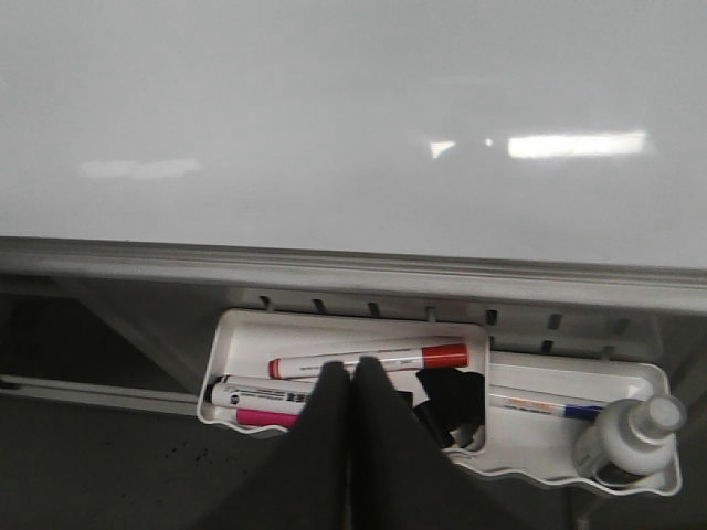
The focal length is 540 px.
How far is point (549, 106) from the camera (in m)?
0.212
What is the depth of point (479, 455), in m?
0.335
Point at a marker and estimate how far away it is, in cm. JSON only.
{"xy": [453, 356], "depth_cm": 36.2}
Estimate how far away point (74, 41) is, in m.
0.248
